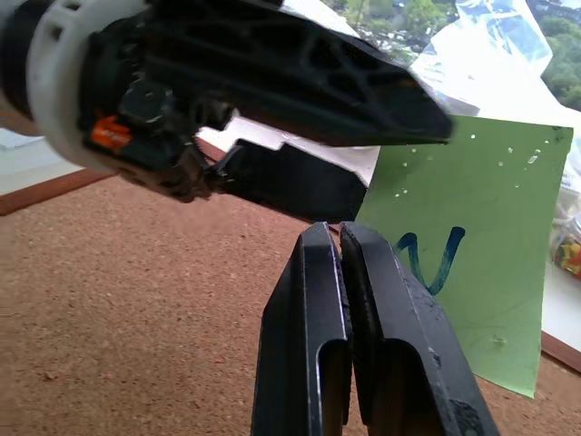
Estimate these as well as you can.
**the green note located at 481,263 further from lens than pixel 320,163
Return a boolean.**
False

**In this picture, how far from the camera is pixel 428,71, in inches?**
13.3 inches

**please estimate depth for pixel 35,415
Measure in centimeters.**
14.0 centimeters

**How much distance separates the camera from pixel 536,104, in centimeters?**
30.5 centimeters

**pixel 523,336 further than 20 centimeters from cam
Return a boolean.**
False

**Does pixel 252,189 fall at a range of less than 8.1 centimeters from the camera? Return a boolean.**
False

